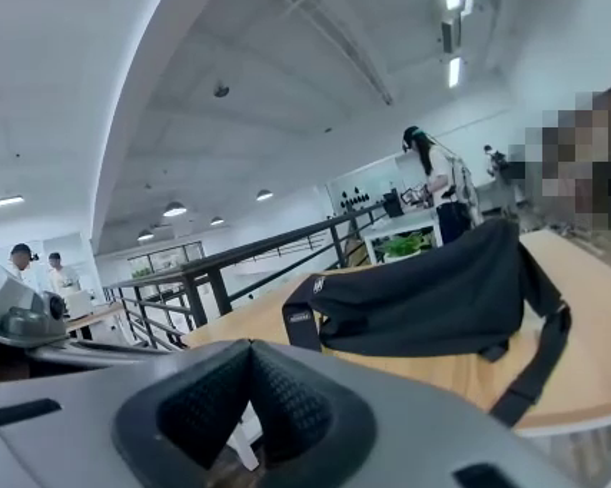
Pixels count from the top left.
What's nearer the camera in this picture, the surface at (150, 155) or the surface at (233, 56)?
surface at (233, 56)
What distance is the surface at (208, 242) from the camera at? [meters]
6.00
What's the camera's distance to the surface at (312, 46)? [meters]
2.72
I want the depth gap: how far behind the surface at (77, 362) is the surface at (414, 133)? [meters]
1.99
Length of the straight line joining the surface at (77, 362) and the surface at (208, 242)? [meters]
6.55
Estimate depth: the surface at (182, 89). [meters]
2.60
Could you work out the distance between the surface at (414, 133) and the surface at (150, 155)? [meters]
4.87
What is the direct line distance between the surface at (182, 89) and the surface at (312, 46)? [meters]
2.20
